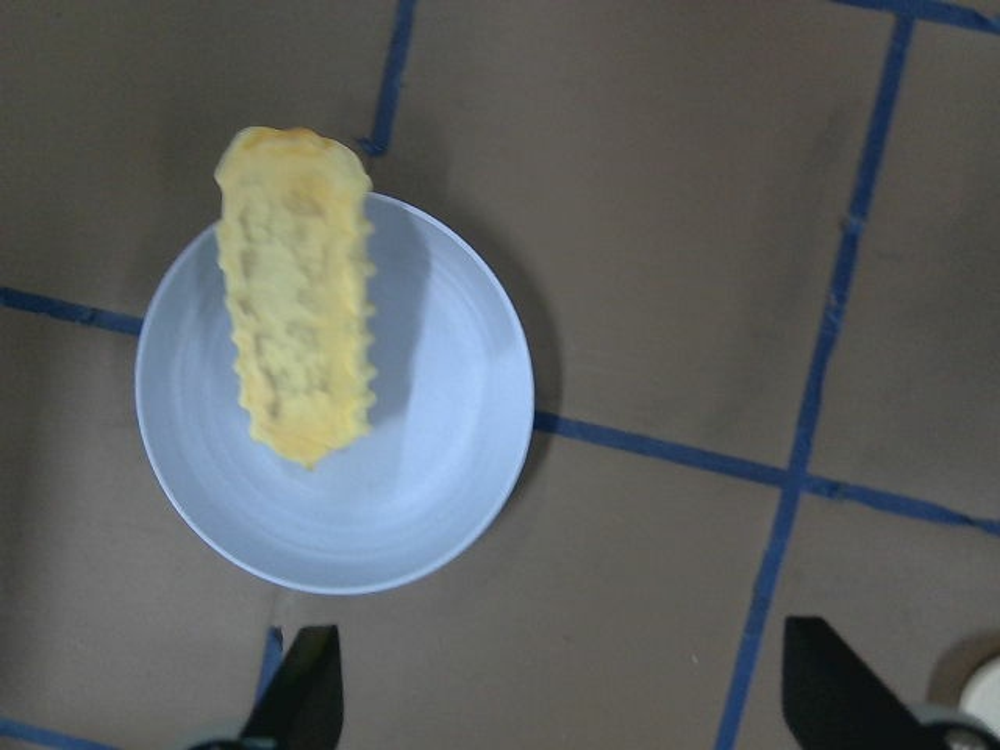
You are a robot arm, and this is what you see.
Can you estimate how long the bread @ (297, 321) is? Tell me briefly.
Lengthwise, the bread @ (297, 321) comes in at around 15.3 cm.

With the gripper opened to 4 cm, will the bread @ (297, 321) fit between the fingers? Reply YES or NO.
NO.

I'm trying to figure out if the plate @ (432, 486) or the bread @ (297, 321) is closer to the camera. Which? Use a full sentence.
In this photo, of the plate @ (432, 486) and the bread @ (297, 321), the one closer to the camera is the bread.

